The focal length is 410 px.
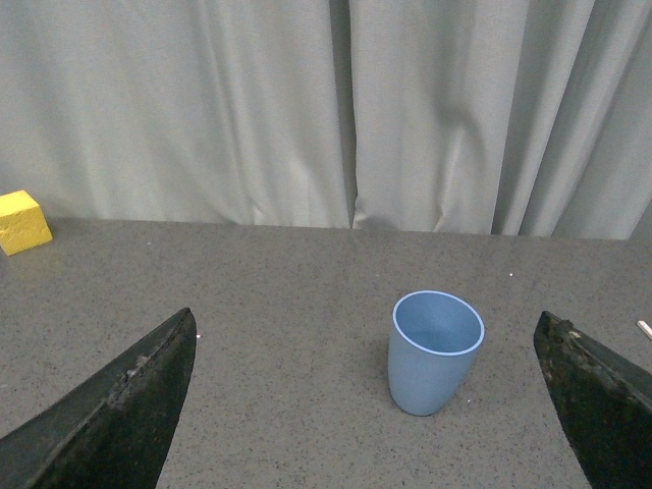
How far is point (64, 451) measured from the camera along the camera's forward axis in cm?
5.7

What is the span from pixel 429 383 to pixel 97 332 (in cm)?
36.5

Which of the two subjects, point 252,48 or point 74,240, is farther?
point 74,240

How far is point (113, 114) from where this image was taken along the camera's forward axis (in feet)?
1.835

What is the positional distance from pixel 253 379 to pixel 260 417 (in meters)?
0.044

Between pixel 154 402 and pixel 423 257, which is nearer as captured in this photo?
pixel 154 402

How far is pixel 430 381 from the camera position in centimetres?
34.4

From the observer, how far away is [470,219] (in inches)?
25.93

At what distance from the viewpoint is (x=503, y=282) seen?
0.583 meters

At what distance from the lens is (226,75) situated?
0.528 metres

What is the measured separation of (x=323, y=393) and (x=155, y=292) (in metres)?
0.260

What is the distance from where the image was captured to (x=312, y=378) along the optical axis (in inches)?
16.58

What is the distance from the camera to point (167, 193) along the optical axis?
2.090 feet

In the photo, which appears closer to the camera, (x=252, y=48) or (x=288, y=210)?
(x=252, y=48)

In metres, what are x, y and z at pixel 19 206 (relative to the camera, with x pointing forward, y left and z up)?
(0.561, 0.426, 0.061)

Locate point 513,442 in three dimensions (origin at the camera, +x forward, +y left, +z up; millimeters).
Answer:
(380, -177, -181)

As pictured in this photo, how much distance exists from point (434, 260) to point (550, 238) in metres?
0.232

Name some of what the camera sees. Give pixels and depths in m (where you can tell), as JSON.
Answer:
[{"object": "cup", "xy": [433, 350]}, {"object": "yellow block", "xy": [22, 220], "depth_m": 0.563}]
